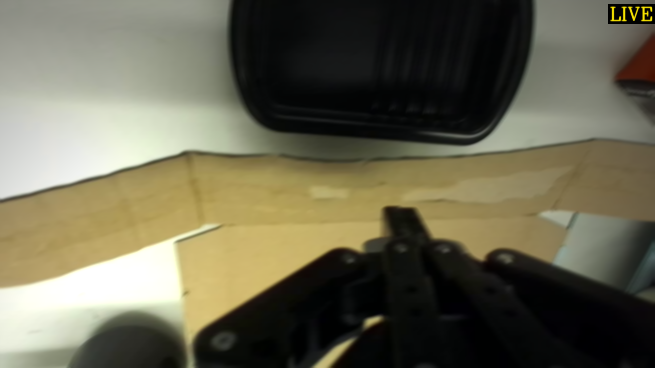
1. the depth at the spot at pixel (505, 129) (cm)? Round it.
around 38 centimetres
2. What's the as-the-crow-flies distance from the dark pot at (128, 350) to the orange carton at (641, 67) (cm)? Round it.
around 55 centimetres
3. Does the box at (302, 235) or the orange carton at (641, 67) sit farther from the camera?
the orange carton
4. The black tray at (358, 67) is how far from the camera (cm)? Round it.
around 33 centimetres
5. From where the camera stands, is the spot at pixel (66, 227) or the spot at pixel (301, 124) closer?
the spot at pixel (66, 227)
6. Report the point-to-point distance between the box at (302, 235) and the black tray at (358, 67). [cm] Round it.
around 18 centimetres
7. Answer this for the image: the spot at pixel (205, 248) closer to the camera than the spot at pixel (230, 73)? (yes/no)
yes
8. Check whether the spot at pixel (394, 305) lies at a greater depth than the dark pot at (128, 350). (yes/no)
no
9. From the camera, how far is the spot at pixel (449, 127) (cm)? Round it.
around 36 centimetres
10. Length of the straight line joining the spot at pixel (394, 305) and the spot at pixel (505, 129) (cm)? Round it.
around 35 centimetres
